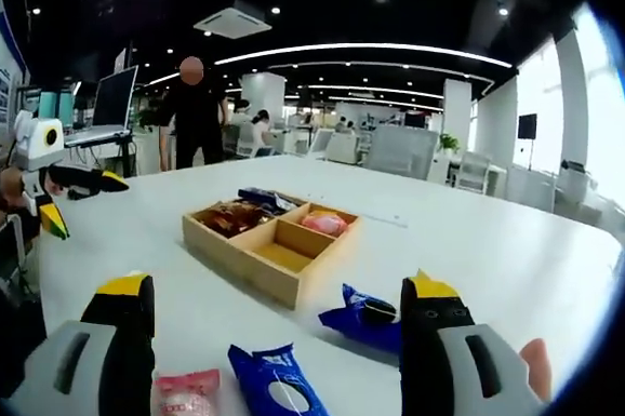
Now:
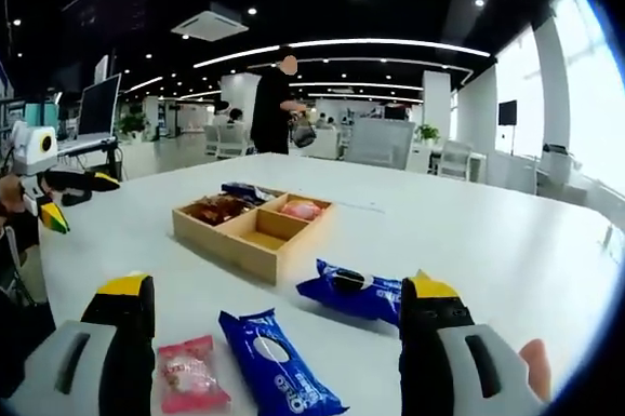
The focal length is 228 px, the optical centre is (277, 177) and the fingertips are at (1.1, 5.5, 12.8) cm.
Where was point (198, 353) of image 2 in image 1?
[202, 390]
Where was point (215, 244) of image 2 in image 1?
[229, 258]
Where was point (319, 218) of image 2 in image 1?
[345, 234]
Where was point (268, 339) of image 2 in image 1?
[287, 385]
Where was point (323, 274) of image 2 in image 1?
[350, 304]
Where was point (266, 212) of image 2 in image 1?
[286, 223]
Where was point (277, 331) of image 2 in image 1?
[296, 372]
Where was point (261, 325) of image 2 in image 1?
[278, 367]
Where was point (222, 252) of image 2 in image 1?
[235, 267]
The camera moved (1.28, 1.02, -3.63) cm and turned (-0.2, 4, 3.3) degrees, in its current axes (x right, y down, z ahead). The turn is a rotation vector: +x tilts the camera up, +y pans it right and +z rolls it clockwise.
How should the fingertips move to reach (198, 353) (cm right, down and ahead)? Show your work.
Same point in image 1: (202, 390)
Lens distortion: too large to triangulate
Depth by eye ≈ 12.8 cm
Right of the camera ≈ -6.1 cm
Down from the camera ≈ 13.6 cm
From the fingertips = (right, down, depth) − fingertips = (-6.1, 13.6, 12.8) − (1.1, 5.5, 12.8) = (-7.2, 8.1, 0.0) cm
Between the fingers? no
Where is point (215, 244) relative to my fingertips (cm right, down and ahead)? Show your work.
Same point in image 1: (229, 258)
Lens distortion: small
Corrected for the turn = (229, 258) rotated by (0.2, -4, -3.3) degrees = (217, 262)
Disparity in y = 262 − 244 = 18 px
Pixels from centre = 262 − 177 = 85 px
Depth = (focal length × move down − pixels from centre × move ahead) ÷ disparity = (228 × 1.02 − 85 × (-3.63)) ÷ 18 = (232.56 − (-308.55)) ÷ 18 = 541.11 ÷ 18 = 30.1 cm
Right of the camera ≈ -8.7 cm
Down from the camera ≈ 9.5 cm
From the fingertips = (right, down, depth) − fingertips = (-8.7, 9.5, 30.1) − (1.1, 5.5, 12.8) = (-9.8, 4.0, 17.3) cm
Between the fingers? no
